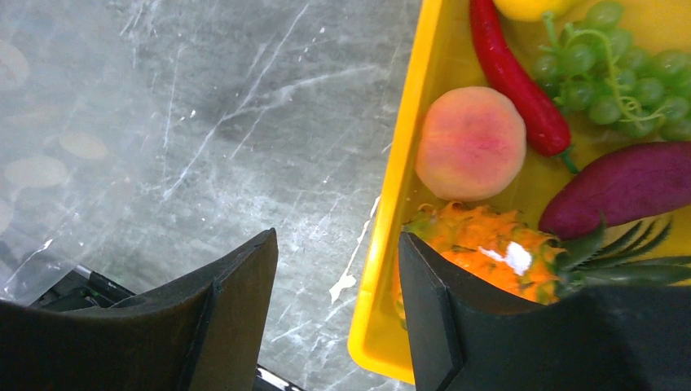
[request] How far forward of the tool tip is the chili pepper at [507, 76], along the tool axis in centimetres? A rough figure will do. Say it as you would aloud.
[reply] thirteen centimetres
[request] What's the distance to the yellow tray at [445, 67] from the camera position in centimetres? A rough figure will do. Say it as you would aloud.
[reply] twenty-seven centimetres
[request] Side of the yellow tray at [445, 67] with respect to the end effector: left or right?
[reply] right
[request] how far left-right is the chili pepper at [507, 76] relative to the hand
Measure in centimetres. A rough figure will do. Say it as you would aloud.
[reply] eleven centimetres right
